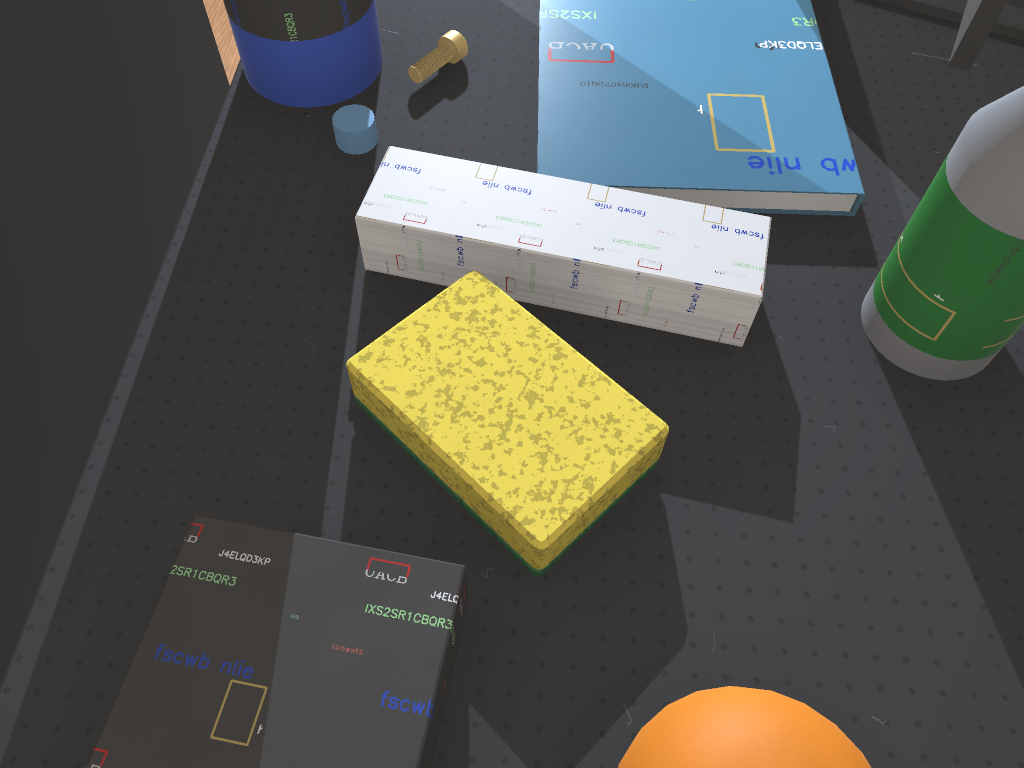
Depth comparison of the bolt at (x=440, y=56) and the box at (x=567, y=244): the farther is the bolt.
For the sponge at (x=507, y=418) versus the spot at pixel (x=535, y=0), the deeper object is the spot at pixel (x=535, y=0).
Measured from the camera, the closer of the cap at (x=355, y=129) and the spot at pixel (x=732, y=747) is the spot at pixel (x=732, y=747).
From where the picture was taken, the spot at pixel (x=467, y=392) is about 0.319 m away.
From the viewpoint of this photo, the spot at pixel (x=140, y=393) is 0.351 m away.
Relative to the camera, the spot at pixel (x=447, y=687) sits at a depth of 0.282 m.
